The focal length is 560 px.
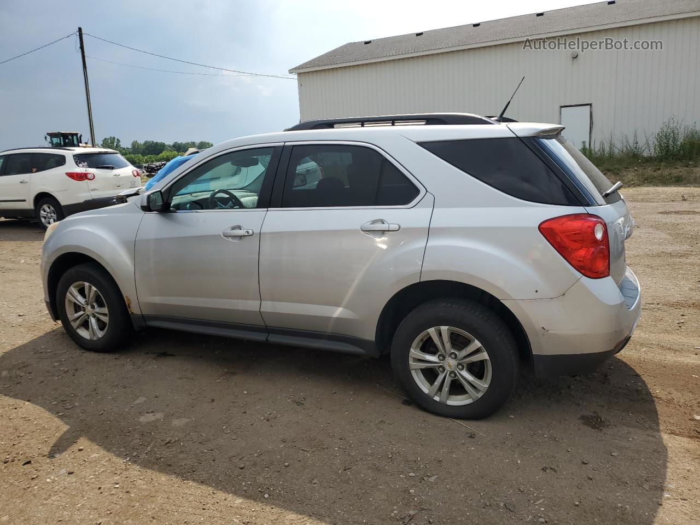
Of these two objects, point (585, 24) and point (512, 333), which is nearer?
point (512, 333)

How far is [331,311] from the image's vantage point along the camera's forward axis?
367cm

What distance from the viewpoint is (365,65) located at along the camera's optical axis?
74.6 ft

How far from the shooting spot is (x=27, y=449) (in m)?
3.31

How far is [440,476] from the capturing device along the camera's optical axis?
9.58 ft

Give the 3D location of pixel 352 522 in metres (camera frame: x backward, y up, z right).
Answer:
(-2.59, -1.20, 0.01)

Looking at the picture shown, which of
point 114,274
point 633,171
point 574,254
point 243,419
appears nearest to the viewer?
point 574,254

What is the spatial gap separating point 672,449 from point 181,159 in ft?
25.4

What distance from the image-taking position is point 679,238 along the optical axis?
851 cm

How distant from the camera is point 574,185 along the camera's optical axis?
10.2ft

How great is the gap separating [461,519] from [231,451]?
1.36 meters

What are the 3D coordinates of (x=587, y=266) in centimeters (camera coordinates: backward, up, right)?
(-302, -2, 128)

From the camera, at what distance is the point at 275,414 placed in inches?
143

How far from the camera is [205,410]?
147 inches

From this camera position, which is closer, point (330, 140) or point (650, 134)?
point (330, 140)

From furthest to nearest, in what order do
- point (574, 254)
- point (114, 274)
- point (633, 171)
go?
1. point (633, 171)
2. point (114, 274)
3. point (574, 254)

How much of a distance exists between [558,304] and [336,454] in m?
1.49

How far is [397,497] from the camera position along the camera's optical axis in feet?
9.06

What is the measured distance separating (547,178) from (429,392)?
1457mm

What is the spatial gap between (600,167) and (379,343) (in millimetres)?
16971

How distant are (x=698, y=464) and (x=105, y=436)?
336cm

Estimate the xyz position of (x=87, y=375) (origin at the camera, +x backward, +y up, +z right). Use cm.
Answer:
(-431, -87, -203)

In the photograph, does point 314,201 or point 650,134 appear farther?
point 650,134
